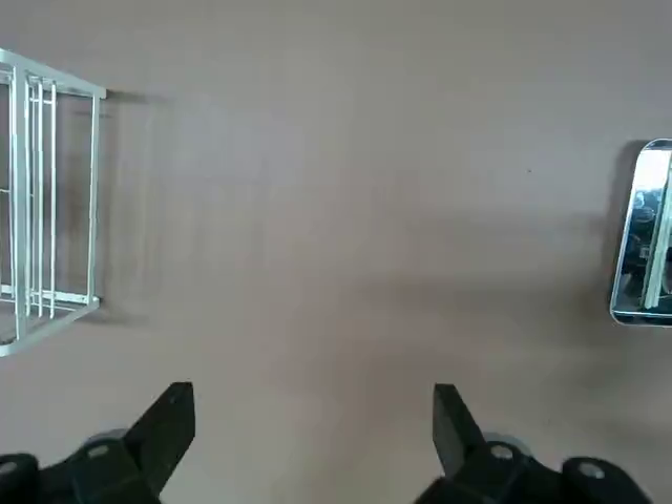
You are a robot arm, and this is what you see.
- What's the spatial distance between the surface at x=452, y=259 and the surface at x=508, y=95? Answer in mm.
- 239 millimetres
- For this image, determine the depth of the surface at x=508, y=95. Answer in mm.
- 553 millimetres
- Tell me the distance between the surface at x=285, y=158 and the surface at x=363, y=233. Answer in mm.
- 154 millimetres
- Would the surface at x=285, y=158 be more than 780 millimetres from the camera in this shot? (yes/no)
- no
- ok so the surface at x=18, y=89 and the surface at x=452, y=259, which one is further away from the camera in this shot
- the surface at x=452, y=259
